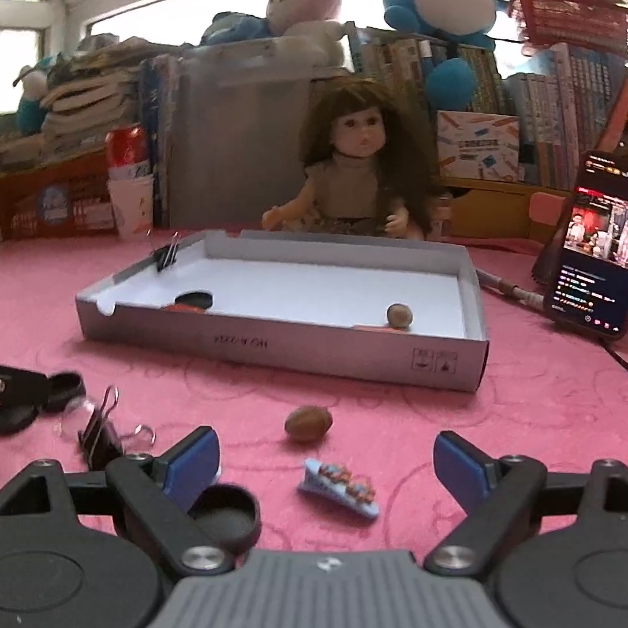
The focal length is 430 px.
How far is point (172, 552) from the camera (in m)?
0.06
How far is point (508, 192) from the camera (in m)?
0.54
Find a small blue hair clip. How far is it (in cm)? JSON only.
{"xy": [339, 489], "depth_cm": 16.8}
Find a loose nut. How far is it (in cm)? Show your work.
Location: (307, 425)
Edges: (284, 423), (329, 428)
Span in pixels = √((329 - 284)² + (428 - 423)²) = 45 px
Actual span ≈ 2.2 cm
Distance from the camera = focal length · actual span / span in pixels = 430 · 2.2 / 45 = 21.0 cm
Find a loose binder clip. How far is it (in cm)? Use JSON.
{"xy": [103, 433], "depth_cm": 18.5}
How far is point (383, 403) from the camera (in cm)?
24.3
